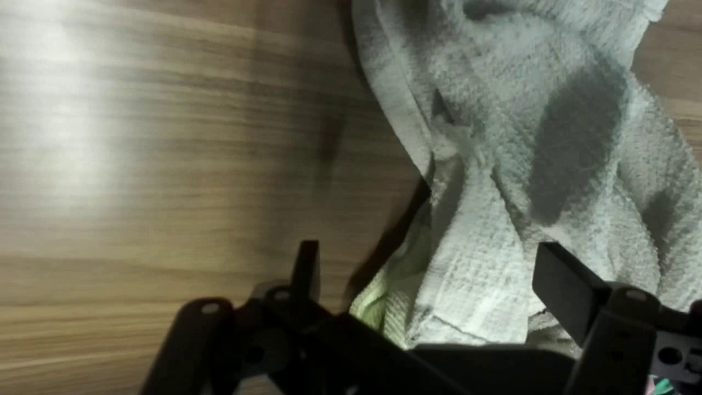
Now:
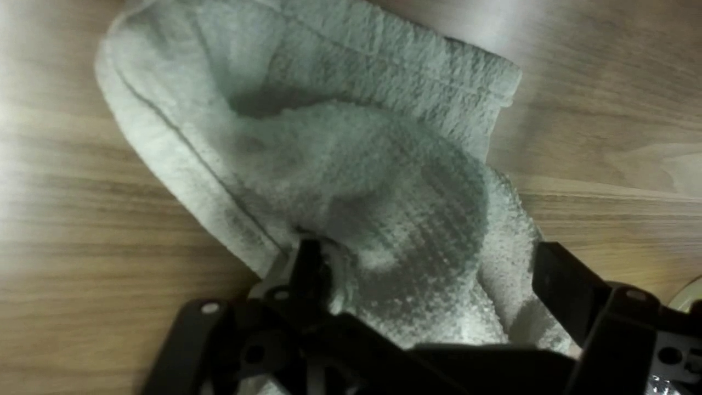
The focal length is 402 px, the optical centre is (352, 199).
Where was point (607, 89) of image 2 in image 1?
out of view
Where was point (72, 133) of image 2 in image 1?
[331, 54]
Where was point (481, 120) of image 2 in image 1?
[630, 34]
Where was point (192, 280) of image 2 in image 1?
[382, 181]
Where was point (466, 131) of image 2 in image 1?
[616, 44]
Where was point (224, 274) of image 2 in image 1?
[404, 177]
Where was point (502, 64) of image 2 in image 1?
out of view
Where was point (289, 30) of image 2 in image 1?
out of view
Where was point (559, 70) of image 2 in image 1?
out of view
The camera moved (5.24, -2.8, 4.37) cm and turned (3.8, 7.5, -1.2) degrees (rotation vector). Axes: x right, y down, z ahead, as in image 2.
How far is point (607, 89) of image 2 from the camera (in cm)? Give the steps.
Match in image 1: out of view, so can't triangulate
Estimated depth ≈ 19.6 cm
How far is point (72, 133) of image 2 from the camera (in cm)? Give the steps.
Match in image 1: (331, 54)
Lens distortion: small
With the camera's turn undone = (331, 54) rotated by (-3.8, -7.5, 1.2) degrees = (281, 81)
Disparity in x = 281 - 72 = 209 px
Pixels from centre = 281 - 352 = -71 px
Depth = (focal length × move right - pixels from centre × move ahead) / disparity = (402 × 5.24 - (-71) × 4.37) / 209 = (2106.48 - (-310.27)) / 209 = 2416.75 / 209 = 11.6 cm
